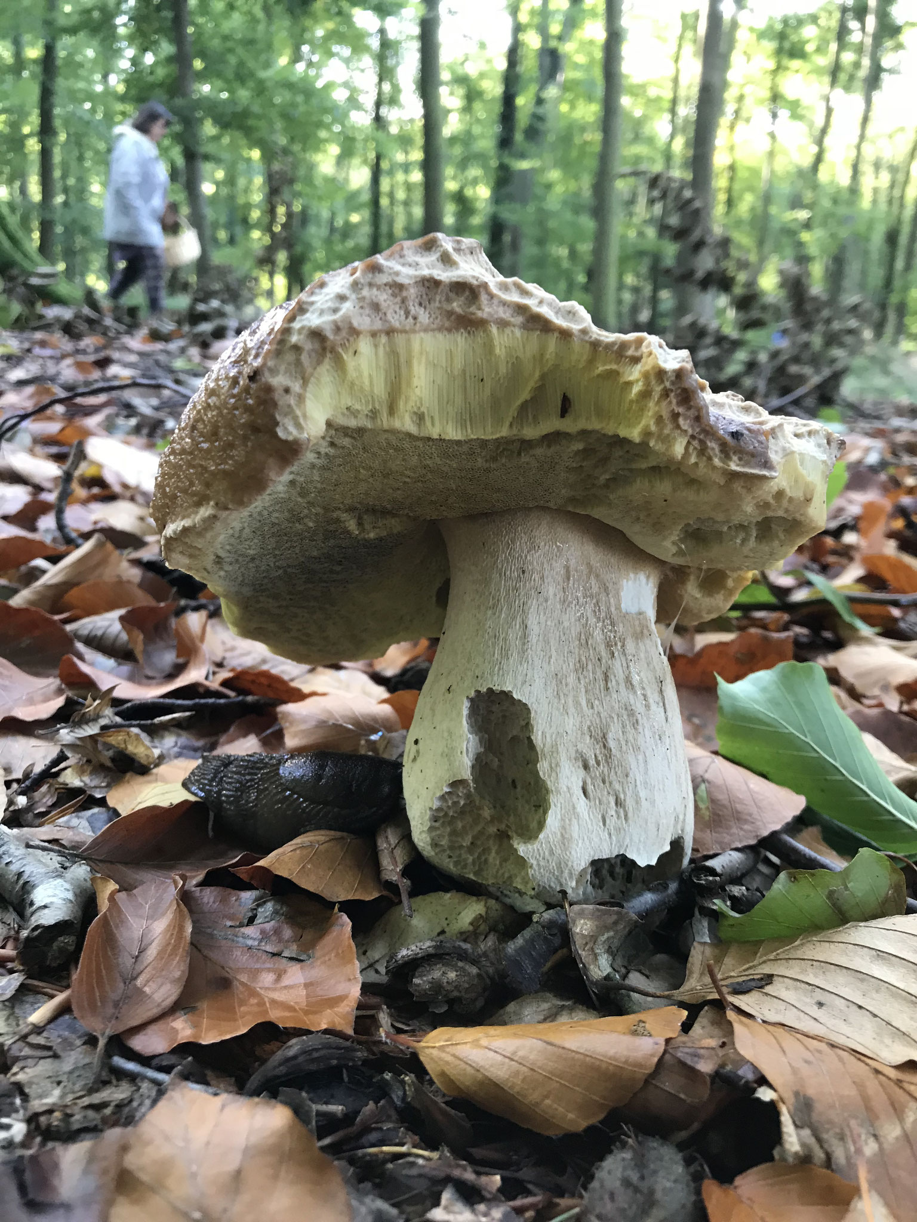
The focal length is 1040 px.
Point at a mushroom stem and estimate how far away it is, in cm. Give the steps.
Position in the image: (548, 715)
Edges: (537, 510), (555, 898)
Span in the image = sqrt((555 - 537)^2 + (898 - 510)^2) = 388 px
Actual span: about 10.7 cm
Distance from the camera = focal length * actual span / span in the image = 1040 * 10.7 / 388 = 28.7 cm
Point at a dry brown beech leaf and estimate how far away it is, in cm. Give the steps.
Position in the image: (549, 1067)
Edges: (431, 1077), (661, 1052)
Span in the image = sqrt((661 - 431)^2 + (1077 - 1052)^2) = 231 px
Actual span: about 4.8 cm
Distance from the camera = focal length * actual span / span in the image = 1040 * 4.8 / 231 = 21.6 cm
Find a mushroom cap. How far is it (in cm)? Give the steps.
Position in the image: (461, 444)
Edges: (163, 463), (837, 439)
Span in the image = sqrt((837 - 163)^2 + (463 - 439)^2) = 674 px
Actual span: about 16.0 cm
Distance from the camera = focal length * actual span / span in the image = 1040 * 16.0 / 674 = 24.7 cm
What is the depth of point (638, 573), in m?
0.306
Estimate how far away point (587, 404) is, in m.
0.233
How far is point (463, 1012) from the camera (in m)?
0.250
